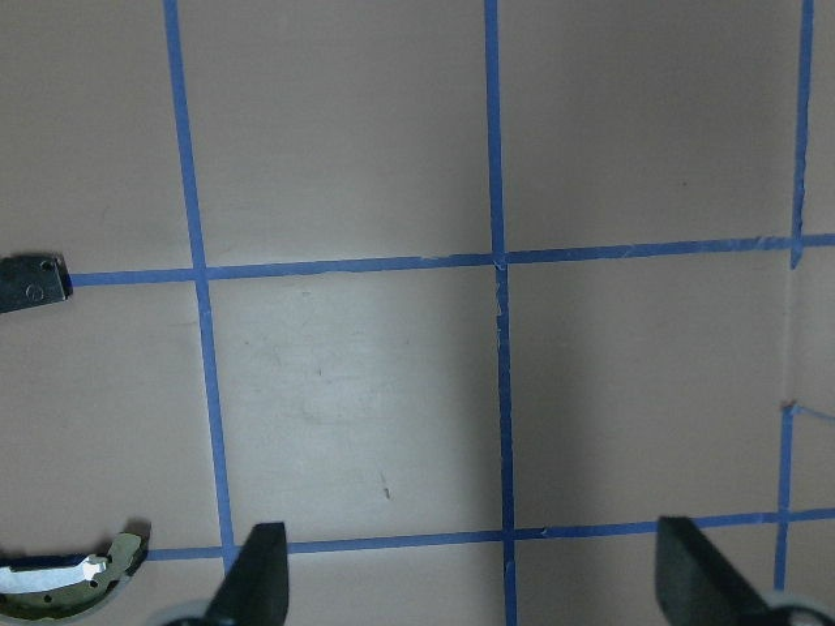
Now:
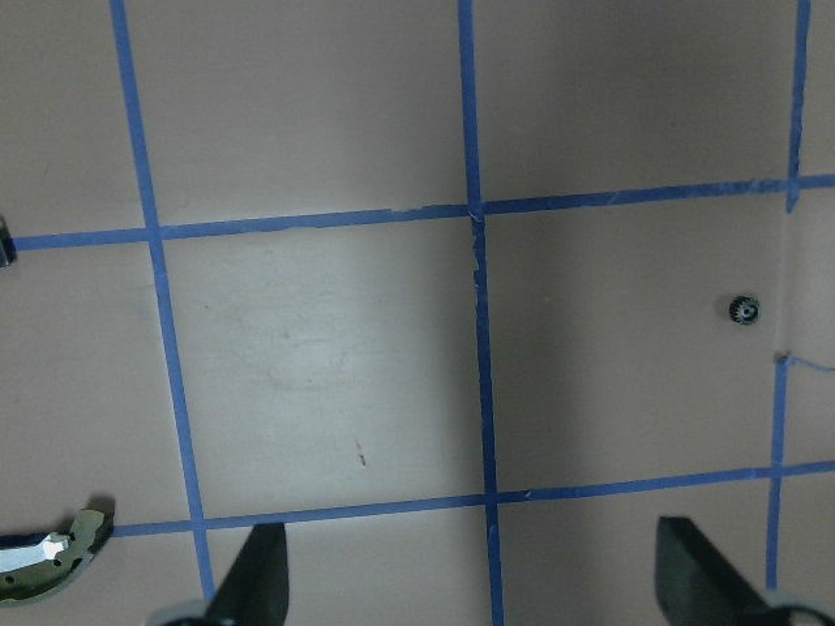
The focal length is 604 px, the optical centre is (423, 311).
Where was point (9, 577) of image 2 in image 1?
[47, 596]
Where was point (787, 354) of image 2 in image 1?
[792, 403]
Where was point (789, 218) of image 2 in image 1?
[794, 274]
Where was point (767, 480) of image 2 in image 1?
[775, 525]
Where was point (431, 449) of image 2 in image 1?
[452, 484]
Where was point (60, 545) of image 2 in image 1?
[98, 567]
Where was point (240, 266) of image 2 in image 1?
[280, 307]
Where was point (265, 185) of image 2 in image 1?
[306, 233]
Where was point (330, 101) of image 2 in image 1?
[369, 158]
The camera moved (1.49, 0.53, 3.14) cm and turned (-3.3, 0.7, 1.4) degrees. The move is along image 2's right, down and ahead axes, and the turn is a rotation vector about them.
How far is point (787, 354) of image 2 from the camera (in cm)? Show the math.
Match in image 1: (792, 403)
Lens distortion: small
Corrected for the turn = (792, 403) rotated by (3.3, -0.7, -1.4) degrees = (781, 358)
Shift in x = 781 - 787 = -6 px, too small to triangulate
Depth by eye ≈ 48.5 cm
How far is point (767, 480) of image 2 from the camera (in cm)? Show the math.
Match in image 1: (775, 525)
Lens distortion: small
Corrected for the turn = (775, 525) rotated by (3.3, -0.7, -1.4) degrees = (764, 477)
Shift in x = 764 - 767 = -3 px, too small to triangulate
Depth by eye ≈ 50.8 cm
